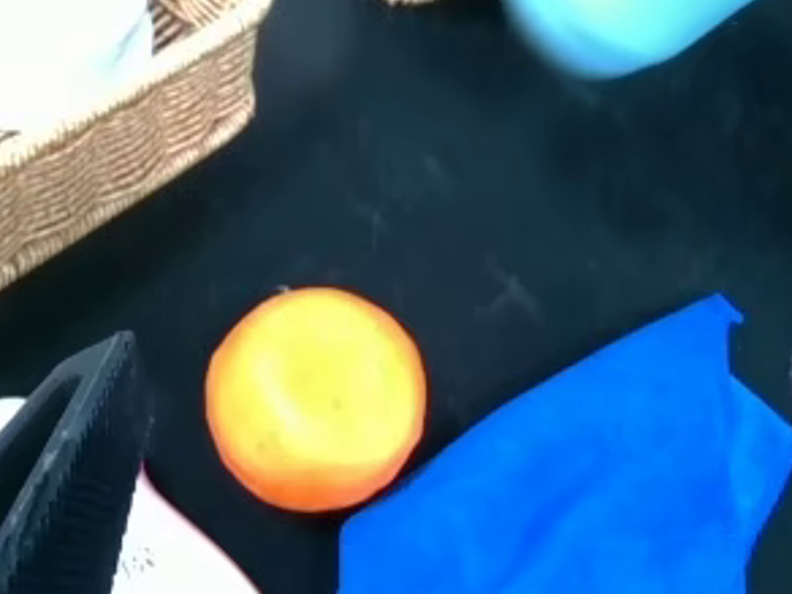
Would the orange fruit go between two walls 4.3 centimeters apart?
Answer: No
